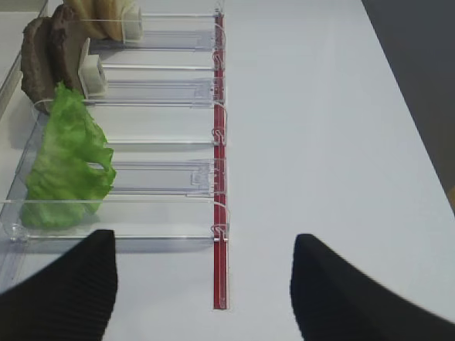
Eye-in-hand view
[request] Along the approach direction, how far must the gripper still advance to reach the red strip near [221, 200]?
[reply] 199 mm
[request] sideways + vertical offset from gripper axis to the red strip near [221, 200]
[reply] Right by 12 mm, down by 78 mm
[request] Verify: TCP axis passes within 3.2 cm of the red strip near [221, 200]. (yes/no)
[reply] No
